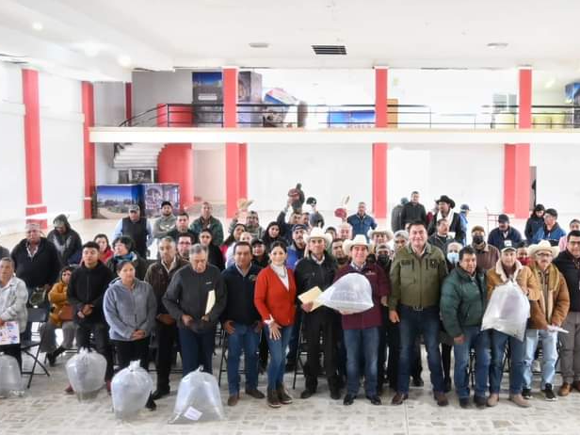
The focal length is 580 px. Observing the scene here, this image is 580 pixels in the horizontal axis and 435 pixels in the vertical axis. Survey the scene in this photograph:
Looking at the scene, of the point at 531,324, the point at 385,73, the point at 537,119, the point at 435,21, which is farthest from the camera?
the point at 537,119

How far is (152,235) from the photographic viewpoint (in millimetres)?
9094

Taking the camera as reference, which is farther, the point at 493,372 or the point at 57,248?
the point at 57,248

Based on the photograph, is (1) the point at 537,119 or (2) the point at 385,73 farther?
(1) the point at 537,119

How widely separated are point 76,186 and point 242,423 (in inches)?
701

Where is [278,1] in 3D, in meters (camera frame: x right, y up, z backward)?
(-0.20, 3.88, -10.47)

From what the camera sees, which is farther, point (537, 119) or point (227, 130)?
point (537, 119)

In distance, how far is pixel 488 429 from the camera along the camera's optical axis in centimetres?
473

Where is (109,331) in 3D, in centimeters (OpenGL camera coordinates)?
(-165, -106, -579)

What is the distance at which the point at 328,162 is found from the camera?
2283 cm

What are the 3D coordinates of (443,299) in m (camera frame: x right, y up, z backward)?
(1.34, -0.72, -5.01)

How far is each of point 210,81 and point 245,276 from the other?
68.5ft

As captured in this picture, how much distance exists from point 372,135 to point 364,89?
22.1 feet

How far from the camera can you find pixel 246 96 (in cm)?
2374

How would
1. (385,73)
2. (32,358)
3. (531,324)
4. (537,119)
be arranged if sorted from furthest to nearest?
(537,119) → (385,73) → (32,358) → (531,324)

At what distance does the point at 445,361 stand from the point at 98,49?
38.1 feet

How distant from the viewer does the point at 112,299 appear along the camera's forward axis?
543 centimetres

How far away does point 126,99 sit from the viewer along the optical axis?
993 inches

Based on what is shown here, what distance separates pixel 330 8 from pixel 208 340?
7492mm

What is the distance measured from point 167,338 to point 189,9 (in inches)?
305

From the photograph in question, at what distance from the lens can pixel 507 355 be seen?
5.76 m

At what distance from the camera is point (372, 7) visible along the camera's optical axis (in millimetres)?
10593

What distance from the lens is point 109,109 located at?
24168mm
